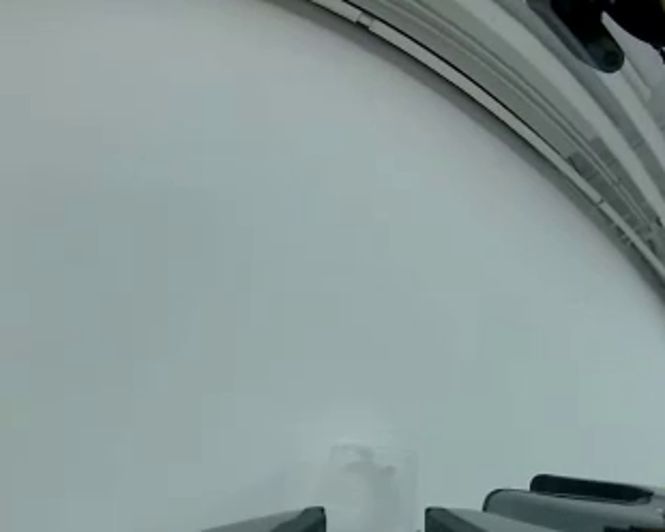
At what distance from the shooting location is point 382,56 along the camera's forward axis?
123.4 cm

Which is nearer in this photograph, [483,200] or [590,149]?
[483,200]

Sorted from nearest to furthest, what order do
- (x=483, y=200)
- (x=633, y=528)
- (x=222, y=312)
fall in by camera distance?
(x=633, y=528) < (x=222, y=312) < (x=483, y=200)

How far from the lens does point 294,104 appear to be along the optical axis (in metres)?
0.77

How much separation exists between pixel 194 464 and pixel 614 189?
2229 mm

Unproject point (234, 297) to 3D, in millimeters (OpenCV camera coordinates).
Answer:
(-130, 38, 432)

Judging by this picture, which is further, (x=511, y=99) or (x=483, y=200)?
(x=511, y=99)

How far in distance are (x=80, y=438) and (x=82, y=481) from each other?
4.4cm

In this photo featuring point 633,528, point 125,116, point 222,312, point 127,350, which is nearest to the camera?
point 633,528

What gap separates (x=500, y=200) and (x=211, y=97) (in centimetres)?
85.8

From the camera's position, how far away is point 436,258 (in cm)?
67.4

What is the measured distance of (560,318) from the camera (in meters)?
0.80

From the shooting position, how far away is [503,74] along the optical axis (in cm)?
127.3

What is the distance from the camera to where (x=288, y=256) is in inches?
20.01

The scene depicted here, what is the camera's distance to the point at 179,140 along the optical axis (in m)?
0.56

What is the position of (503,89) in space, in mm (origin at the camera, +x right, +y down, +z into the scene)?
(718, -829, 1322)

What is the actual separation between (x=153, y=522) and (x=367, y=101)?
104.9cm

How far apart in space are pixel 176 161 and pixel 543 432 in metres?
0.87

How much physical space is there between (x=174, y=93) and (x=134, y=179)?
26.1 centimetres

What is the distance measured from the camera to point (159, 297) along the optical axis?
389mm

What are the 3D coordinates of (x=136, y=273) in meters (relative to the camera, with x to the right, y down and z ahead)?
(-0.248, -0.001, 0.394)

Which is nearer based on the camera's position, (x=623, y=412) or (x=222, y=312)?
(x=222, y=312)

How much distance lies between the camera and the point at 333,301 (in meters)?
0.49
